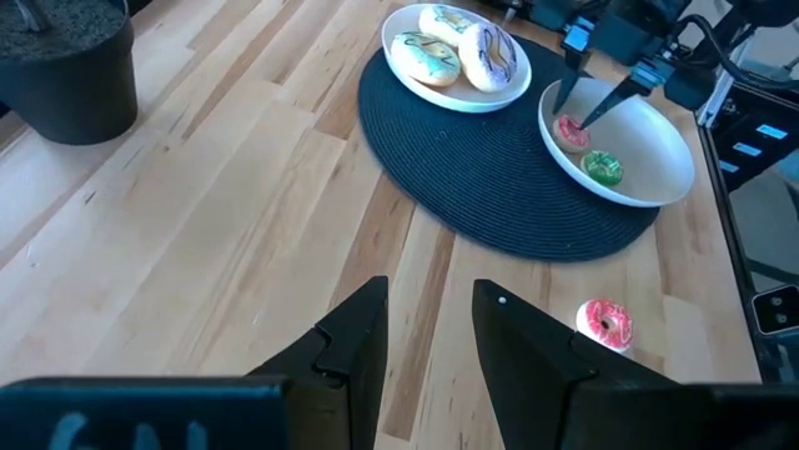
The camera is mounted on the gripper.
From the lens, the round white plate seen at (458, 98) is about 0.481 m away.
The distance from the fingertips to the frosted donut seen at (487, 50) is 0.444 m.
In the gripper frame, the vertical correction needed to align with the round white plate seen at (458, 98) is 0.038 m up.
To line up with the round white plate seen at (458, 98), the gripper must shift right.
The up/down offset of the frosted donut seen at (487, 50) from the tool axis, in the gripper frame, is 0.091 m up.
